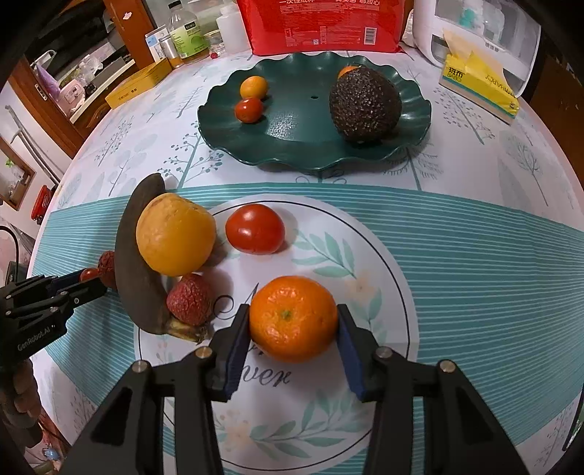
How far does the camera sit from the glossy tomato at 254,230? No need to be exact. Reply in plain English.
The depth is 13 cm.

How wide does the hand have to open to take the glossy tomato at 254,230? No need to be exact. Reply in plain English.
That'd be about 4 cm.

Guess how far the white plate at 291,418 is from the lens. No need to be exact. Reply in plain English.
The depth is 11 cm.

What is the true 3D distance from the dark green scalloped dish at 296,134 to the pebbly dark avocado at 364,101? No need to be exact. Reply in plain English.
Roughly 7 cm in a straight line.

